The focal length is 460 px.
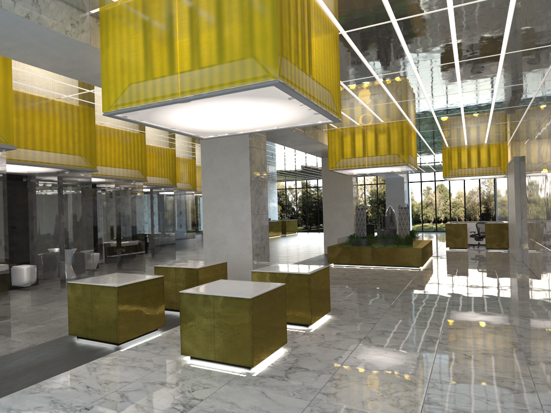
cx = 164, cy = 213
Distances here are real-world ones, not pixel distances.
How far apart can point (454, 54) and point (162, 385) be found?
9959mm

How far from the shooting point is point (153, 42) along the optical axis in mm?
7117

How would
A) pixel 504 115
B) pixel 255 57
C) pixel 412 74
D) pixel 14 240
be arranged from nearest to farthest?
pixel 255 57 → pixel 412 74 → pixel 14 240 → pixel 504 115

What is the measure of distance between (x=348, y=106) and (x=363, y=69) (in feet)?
13.8

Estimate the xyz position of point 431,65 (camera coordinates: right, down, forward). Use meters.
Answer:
(6.51, -3.60, 11.17)

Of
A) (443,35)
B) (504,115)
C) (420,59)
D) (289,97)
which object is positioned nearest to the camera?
(289,97)

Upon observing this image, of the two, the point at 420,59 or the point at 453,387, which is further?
the point at 420,59

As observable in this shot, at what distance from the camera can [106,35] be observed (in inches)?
301

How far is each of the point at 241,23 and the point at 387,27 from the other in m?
4.17

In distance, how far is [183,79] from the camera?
6.82m

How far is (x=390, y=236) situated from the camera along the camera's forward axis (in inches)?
805

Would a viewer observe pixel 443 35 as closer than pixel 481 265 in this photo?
Yes

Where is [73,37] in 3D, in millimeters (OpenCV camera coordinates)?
(-1467, -2887, 7546)

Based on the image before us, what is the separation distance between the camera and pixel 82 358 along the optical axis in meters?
7.89

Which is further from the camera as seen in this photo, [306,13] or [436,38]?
[436,38]

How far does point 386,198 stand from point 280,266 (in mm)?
38527

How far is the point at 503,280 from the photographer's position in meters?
14.9

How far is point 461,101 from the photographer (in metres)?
15.3

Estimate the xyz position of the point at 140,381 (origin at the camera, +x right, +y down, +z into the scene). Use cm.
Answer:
(-35, 246, 674)

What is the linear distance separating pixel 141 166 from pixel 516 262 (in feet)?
54.3

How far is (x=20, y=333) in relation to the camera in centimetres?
967

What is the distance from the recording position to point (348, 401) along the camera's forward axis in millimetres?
5820

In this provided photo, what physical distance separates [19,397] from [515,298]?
1264cm
